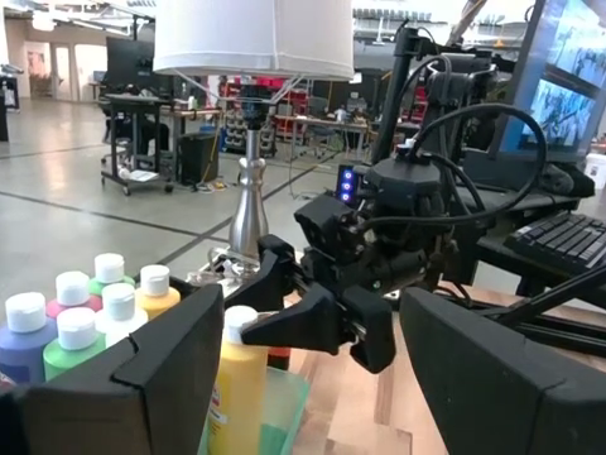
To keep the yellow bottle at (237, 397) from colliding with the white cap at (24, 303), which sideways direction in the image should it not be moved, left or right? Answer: Left.
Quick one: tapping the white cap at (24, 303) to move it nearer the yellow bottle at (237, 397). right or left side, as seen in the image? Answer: Left.
